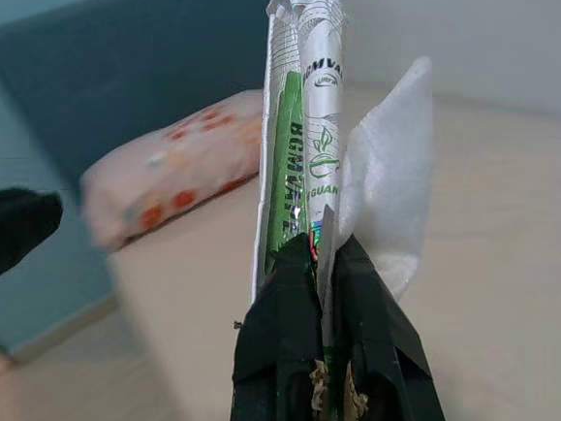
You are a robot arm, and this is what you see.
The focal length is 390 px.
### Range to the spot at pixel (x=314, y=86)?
~119 millimetres

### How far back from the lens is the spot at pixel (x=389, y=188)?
~91 millimetres

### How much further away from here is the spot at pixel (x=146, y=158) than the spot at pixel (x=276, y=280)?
~777 millimetres

